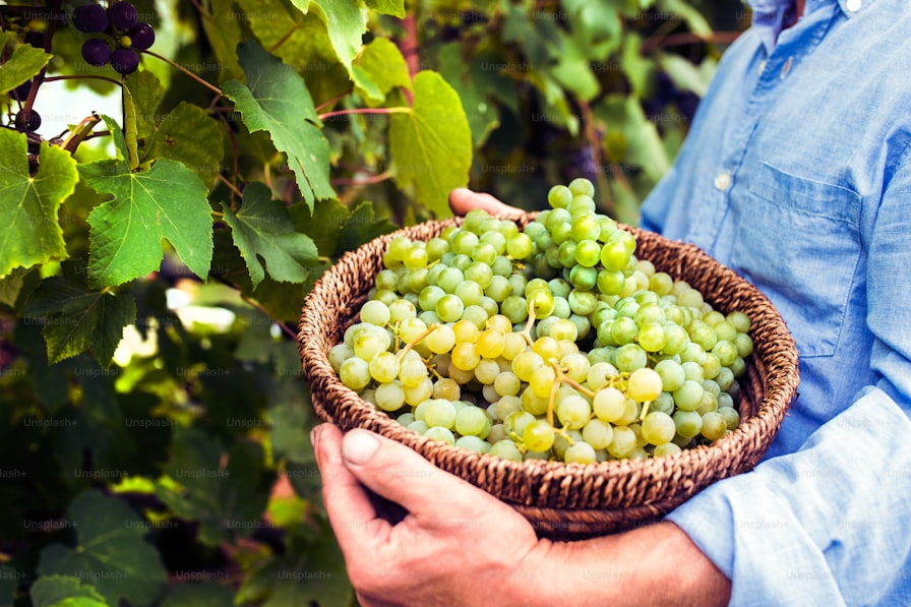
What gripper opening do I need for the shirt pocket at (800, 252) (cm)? About 9.8 cm across.
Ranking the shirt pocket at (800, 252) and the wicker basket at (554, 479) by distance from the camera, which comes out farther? That would be the shirt pocket.
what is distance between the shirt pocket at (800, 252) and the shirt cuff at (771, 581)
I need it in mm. Roughly 285 mm in a straight line.
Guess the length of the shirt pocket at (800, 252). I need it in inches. Around 6.1 in long.
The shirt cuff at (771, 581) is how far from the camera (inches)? Approximately 23.9 in.
